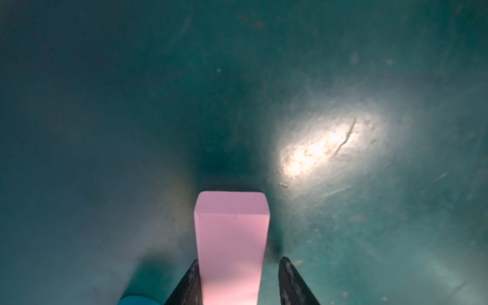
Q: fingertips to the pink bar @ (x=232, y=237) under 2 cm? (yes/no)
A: no
